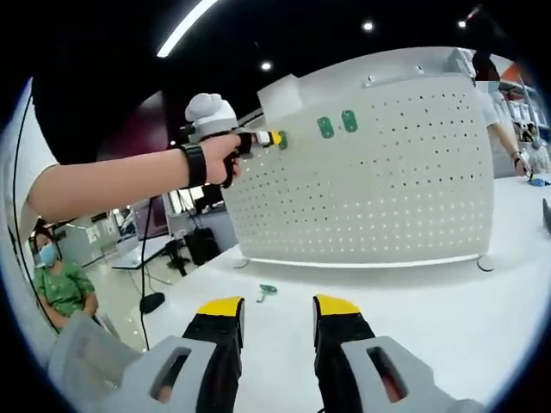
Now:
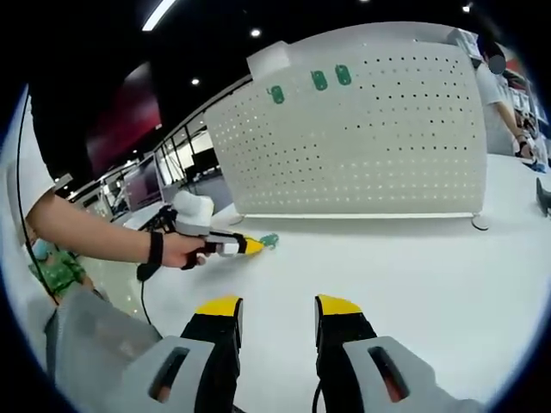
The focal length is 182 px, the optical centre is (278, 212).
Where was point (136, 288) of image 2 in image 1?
[139, 320]
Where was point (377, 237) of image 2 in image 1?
[380, 288]
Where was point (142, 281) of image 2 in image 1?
[144, 313]
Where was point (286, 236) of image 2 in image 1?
[288, 284]
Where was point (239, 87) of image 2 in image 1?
[251, 120]
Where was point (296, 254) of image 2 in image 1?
[298, 304]
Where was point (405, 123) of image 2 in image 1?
[411, 169]
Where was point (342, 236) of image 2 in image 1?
[345, 286]
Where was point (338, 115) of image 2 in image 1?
[345, 164]
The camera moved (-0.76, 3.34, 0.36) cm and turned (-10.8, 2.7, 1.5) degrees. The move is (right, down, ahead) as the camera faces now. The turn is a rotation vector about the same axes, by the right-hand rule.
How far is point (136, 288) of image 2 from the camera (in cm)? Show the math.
In image 1: (139, 320)
Lens distortion: too large to triangulate
Estimated depth ≈ 35.6 cm
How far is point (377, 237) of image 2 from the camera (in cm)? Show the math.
In image 1: (380, 288)
Lens distortion: too large to triangulate
Estimated depth ≈ 31.1 cm
